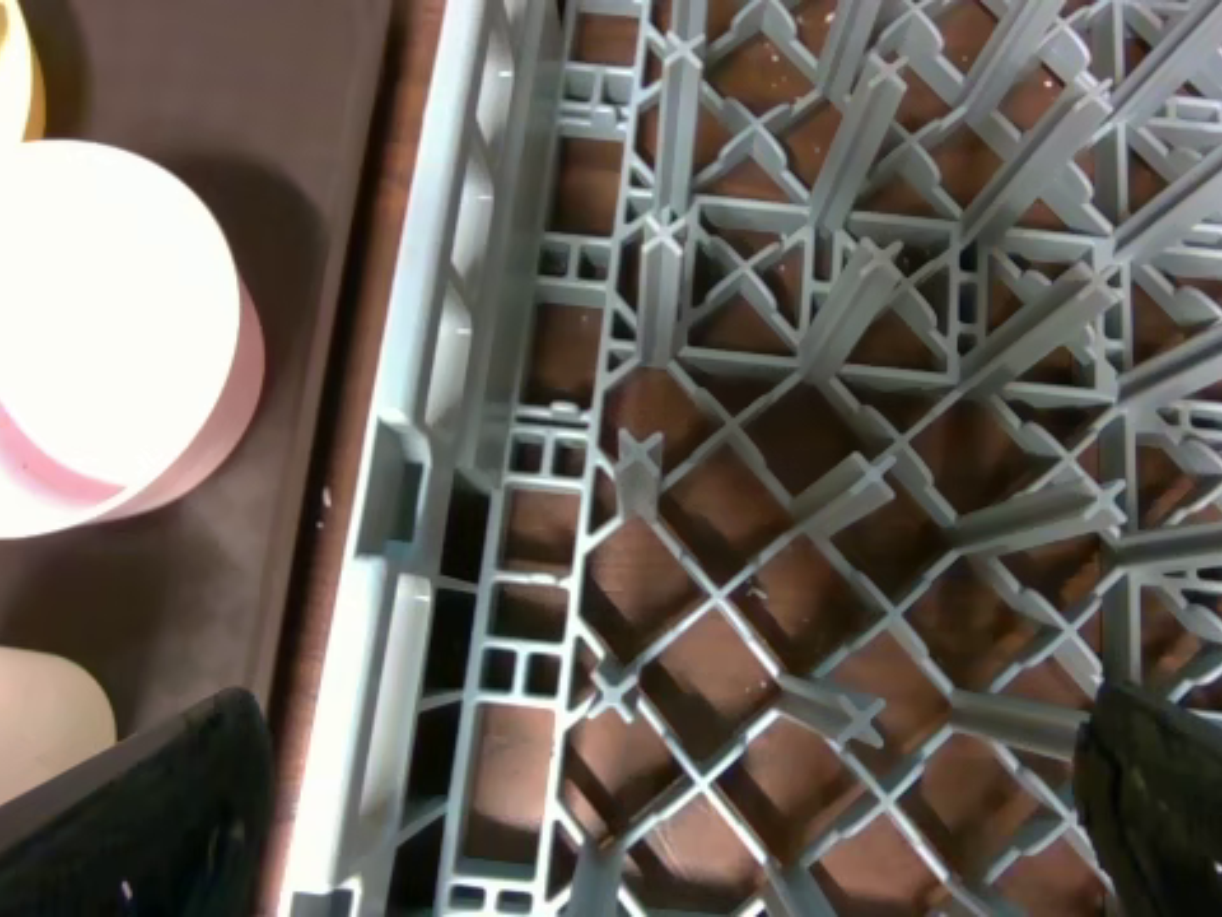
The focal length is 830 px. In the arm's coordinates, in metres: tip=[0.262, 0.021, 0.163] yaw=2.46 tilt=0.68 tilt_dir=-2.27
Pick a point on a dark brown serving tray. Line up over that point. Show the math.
Dark brown serving tray: pixel (217, 85)
Going straight down, the gripper lands at: (649, 701)
Gap right in the image ≈ -0.163 m
Gap up in the image ≈ 0.217 m
Image right, in the arm's axes = (cos(yaw), sin(yaw)) = (cos(2.46), sin(2.46)) = (-0.777, 0.630)
Image up, in the arm's axes = (-sin(yaw), cos(yaw)) = (-0.630, -0.777)
Move = gap right * image right + gap up * image up = -0.163 * (-0.777, 0.630) + 0.217 * (-0.630, -0.777) = (-0.010, -0.271) m
Goal = tip + move = (0.262, 0.021) + (-0.010, -0.271) = (0.252, -0.250) m
Length of the move = sqrt((-0.010)^2 + (-0.271)^2) = 0.271 m
Lined up before moving (within 0.02 m)? 0.271 >= 0.02, so no
